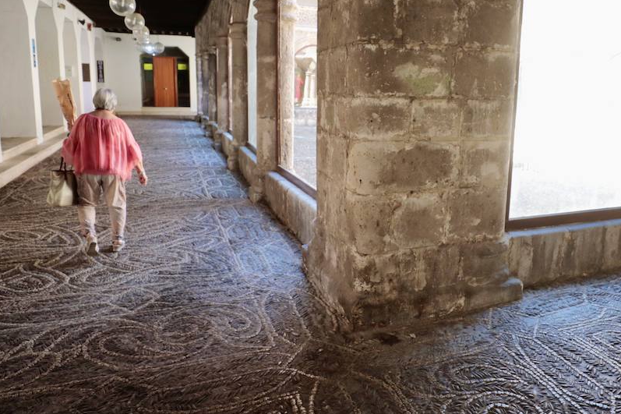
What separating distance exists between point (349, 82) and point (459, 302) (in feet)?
4.85

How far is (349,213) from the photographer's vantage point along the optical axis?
9.21ft

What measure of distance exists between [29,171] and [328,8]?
6788mm

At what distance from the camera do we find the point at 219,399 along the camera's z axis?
91.3 inches

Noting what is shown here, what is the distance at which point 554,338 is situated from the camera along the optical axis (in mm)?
2647

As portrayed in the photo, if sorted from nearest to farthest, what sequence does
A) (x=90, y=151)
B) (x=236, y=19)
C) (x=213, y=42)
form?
1. (x=90, y=151)
2. (x=236, y=19)
3. (x=213, y=42)

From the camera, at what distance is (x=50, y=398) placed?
2.41 metres

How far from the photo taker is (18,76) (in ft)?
31.4

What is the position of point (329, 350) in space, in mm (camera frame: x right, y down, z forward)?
(113, 735, 2661)

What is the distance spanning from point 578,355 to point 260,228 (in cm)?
313

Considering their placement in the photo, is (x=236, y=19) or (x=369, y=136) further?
(x=236, y=19)

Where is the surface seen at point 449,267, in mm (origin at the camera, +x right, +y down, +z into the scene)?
(845, 367, 2935)

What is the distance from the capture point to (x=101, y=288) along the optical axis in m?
3.61

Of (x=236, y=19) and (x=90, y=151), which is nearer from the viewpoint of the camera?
(x=90, y=151)

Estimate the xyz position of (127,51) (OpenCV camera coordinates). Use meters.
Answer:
(-7.78, -6.79, 22.72)

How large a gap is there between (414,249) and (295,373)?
0.93 metres

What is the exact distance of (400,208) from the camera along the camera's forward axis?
9.05 feet

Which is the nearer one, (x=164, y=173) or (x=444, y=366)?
(x=444, y=366)

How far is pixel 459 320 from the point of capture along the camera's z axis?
291 centimetres

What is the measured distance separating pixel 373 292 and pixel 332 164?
2.60 feet

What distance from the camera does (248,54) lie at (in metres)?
7.46

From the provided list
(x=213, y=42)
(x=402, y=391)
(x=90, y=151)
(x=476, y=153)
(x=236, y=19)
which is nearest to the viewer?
(x=402, y=391)

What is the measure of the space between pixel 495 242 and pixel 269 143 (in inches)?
132
